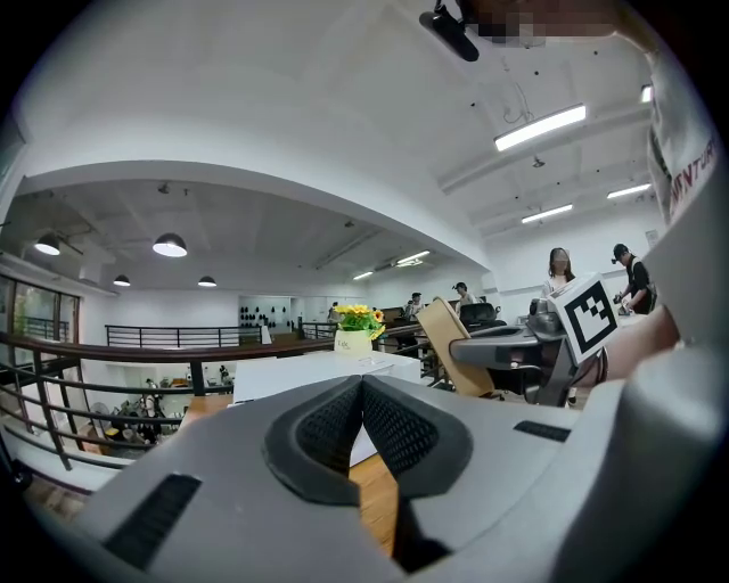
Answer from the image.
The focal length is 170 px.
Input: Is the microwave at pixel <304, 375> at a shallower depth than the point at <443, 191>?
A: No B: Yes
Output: B
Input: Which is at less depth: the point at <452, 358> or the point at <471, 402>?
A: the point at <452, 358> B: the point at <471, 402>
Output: B
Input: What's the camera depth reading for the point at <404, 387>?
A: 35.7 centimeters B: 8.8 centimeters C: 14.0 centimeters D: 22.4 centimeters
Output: B
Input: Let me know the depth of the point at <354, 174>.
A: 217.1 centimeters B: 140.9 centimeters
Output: B
